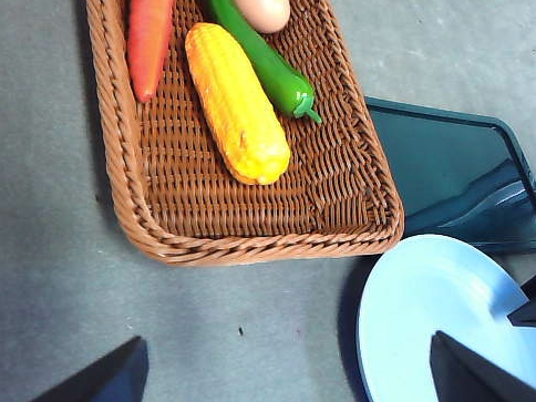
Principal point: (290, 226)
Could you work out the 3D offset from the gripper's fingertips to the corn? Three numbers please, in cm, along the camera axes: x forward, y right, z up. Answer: (20.5, -2.8, 9.0)
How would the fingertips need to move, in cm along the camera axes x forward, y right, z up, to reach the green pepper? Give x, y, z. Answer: (25.9, -0.1, 13.2)
